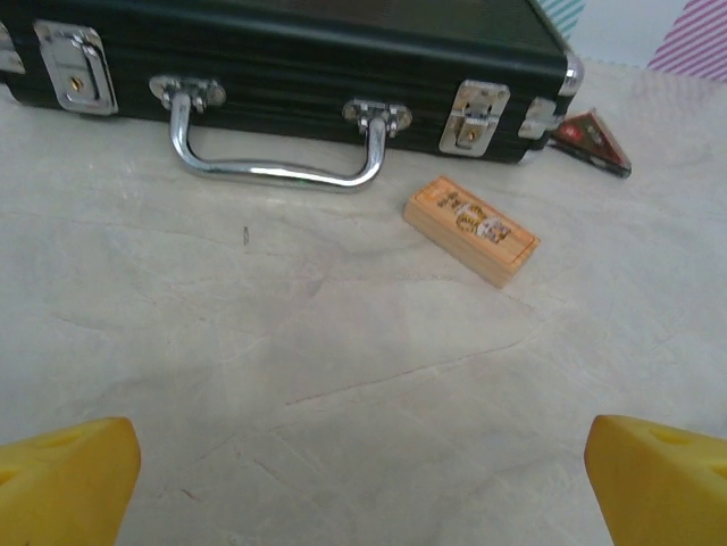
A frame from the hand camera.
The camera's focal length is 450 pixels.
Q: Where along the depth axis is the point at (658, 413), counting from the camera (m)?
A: Around 0.177 m.
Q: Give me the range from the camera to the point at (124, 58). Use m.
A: Around 0.206 m.
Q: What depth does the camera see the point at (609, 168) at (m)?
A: Around 0.280 m.
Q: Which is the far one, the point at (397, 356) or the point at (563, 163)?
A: The point at (563, 163).
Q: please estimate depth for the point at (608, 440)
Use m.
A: Around 0.086 m.
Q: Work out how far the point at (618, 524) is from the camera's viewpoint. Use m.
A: Around 0.083 m.
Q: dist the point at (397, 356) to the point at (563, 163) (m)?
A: Around 0.187 m.
